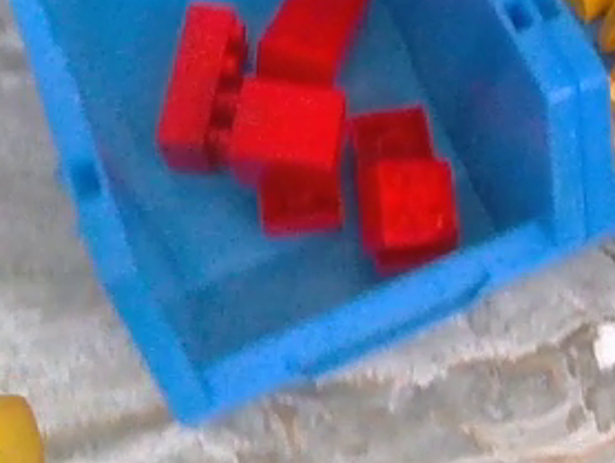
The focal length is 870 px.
The estimated depth of the red bricks seen at (299, 125) from the camera is 31.8 cm.
Measured from the camera, the spot at (600, 100) is 26.5 cm away.
From where the picture was taken, the spot at (596, 1) is about 37.9 cm away.
